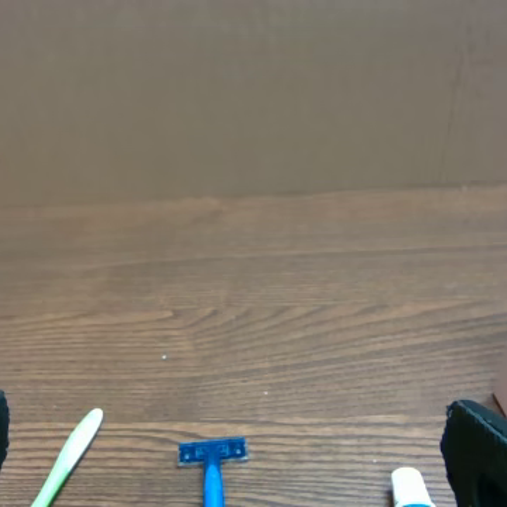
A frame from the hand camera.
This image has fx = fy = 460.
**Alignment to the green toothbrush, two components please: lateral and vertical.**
left: 9.1 cm, down: 16.0 cm

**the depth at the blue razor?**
27.1 cm

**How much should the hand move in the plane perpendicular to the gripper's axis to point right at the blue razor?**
right: 0.2 cm, down: 15.1 cm

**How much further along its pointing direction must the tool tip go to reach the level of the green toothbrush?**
13.7 cm

